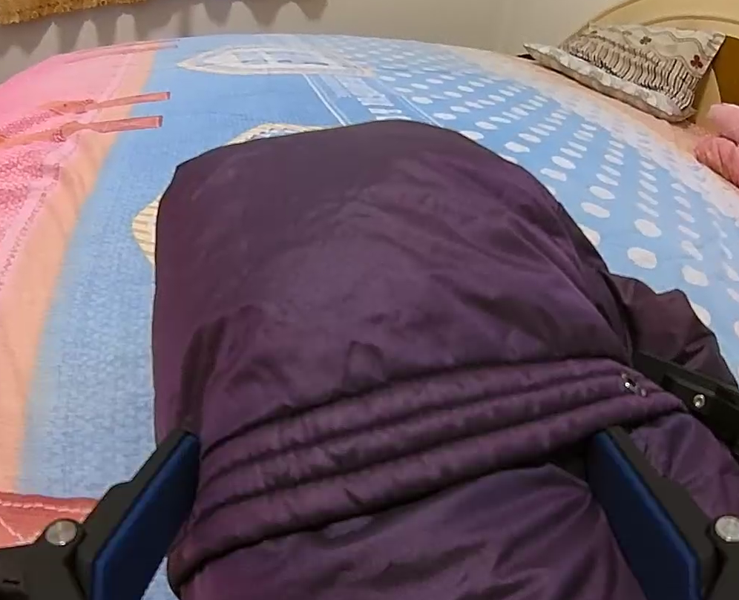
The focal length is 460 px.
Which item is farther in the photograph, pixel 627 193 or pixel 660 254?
pixel 627 193

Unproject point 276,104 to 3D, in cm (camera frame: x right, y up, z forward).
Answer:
(-13.1, 26.9, 58.2)

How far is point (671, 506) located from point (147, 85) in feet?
2.675

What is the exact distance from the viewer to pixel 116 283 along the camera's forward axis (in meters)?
0.284

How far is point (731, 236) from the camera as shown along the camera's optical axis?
1.574ft

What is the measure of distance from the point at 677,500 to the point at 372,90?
0.713m

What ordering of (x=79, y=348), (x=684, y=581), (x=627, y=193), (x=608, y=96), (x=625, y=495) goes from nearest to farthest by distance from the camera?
(x=684, y=581) < (x=625, y=495) < (x=79, y=348) < (x=627, y=193) < (x=608, y=96)

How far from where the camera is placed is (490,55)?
1.210m

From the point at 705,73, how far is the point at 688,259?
1116 millimetres

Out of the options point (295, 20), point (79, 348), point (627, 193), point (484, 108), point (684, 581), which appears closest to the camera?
point (684, 581)

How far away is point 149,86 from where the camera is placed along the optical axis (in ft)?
2.093

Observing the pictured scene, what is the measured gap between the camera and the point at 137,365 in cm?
23.8

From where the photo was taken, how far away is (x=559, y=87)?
0.997 meters

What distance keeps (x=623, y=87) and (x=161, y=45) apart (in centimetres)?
123.2

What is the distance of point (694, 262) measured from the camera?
40.0 centimetres

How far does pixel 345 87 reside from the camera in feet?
2.223

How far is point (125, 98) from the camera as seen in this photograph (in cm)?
58.0

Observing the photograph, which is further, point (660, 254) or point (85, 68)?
point (85, 68)

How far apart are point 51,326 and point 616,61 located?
156.1 cm

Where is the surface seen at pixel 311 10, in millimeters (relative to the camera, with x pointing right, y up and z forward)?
(-270, 1282, 1717)

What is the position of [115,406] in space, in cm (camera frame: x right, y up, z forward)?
(-13.7, -5.6, 21.4)

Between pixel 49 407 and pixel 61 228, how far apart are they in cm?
19.2

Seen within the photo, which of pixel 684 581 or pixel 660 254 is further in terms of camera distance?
pixel 660 254
